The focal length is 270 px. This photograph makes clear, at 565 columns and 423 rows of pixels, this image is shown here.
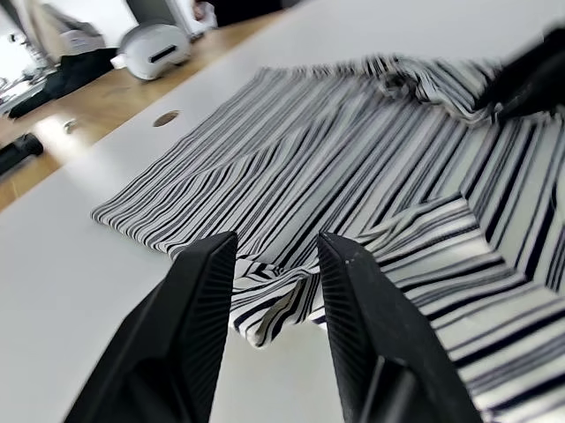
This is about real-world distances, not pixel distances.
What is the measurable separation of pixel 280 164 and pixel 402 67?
0.169 metres

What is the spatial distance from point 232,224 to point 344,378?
0.564ft

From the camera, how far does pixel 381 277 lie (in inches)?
2.68

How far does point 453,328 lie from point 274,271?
0.311 ft

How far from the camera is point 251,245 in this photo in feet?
0.658

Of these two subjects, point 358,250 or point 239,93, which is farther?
point 239,93

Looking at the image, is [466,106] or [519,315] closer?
[519,315]

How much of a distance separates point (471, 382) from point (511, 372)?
1.5 centimetres

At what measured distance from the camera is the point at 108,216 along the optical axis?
0.291 meters

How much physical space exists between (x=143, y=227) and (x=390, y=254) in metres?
0.224

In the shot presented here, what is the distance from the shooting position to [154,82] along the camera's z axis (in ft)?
2.104

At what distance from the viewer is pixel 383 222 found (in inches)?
6.62

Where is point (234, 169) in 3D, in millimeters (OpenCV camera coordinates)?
(-52, -59, 279)

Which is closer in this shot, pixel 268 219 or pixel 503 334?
pixel 503 334

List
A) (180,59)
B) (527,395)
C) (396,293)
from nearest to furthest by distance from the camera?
(396,293)
(527,395)
(180,59)

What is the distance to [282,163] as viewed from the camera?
25.9 cm

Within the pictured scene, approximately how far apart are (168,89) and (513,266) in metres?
0.636

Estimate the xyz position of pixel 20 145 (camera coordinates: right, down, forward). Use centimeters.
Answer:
(-54.1, -16.5, 54.1)

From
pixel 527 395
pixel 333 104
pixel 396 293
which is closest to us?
pixel 396 293

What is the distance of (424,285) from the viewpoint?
0.434 ft

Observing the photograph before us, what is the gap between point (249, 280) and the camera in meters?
0.160

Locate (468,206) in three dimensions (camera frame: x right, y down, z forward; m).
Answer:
(0.107, -0.011, 0.155)

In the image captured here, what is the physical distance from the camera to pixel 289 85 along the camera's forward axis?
0.379 m
